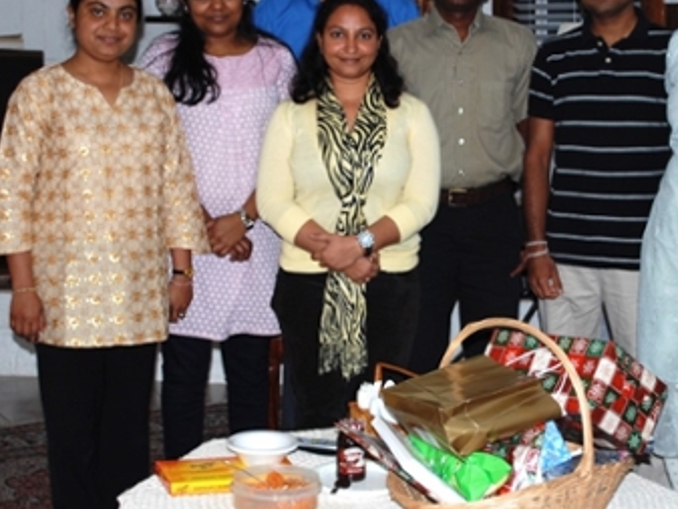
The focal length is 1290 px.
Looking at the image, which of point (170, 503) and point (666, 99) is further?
point (666, 99)

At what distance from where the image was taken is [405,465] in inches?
81.3

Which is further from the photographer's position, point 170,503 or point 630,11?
point 630,11

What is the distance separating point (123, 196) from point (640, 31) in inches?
51.4

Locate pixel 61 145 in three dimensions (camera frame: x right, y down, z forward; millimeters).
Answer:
(-624, -245, 2953)

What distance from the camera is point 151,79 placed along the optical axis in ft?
10.1

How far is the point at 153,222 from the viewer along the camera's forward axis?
3059 millimetres

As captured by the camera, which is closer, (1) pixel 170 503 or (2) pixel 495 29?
(1) pixel 170 503

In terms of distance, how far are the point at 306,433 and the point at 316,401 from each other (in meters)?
0.44

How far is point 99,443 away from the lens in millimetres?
3204

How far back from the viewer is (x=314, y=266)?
303 centimetres

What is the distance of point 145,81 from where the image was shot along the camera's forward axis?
3060mm

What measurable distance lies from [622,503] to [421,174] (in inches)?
41.7

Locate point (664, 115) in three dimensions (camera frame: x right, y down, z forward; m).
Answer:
(0.79, -0.34, 3.09)

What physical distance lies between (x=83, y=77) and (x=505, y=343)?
1.23 meters

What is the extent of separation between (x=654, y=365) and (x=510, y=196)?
679 millimetres

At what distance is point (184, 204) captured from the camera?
10.2ft

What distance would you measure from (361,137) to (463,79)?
0.55m

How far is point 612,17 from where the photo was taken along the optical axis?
3118mm

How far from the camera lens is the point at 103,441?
319 centimetres

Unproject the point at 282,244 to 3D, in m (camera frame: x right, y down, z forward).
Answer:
(-0.14, -0.03, 3.22)
